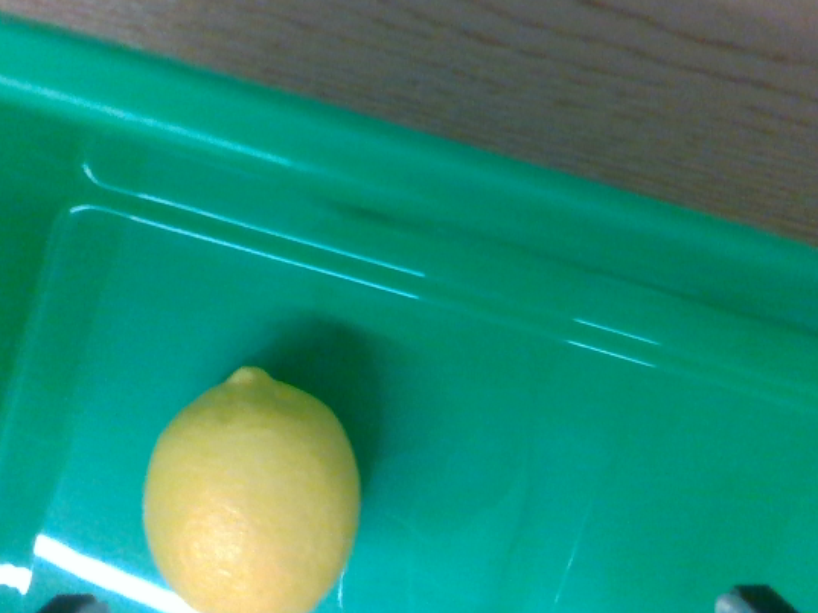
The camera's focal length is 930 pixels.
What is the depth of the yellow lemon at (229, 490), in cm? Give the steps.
Physical span ≈ 5.4 cm
Edges: (154, 451), (349, 552)
Span in the image = √((349 - 154)² + (552 - 451)²) = 220 px
Depth = focal length · physical span / span in the image = 930 · 5.4 / 220 = 22.8 cm
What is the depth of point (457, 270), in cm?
26.3
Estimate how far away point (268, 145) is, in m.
0.137
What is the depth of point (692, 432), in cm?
26.6
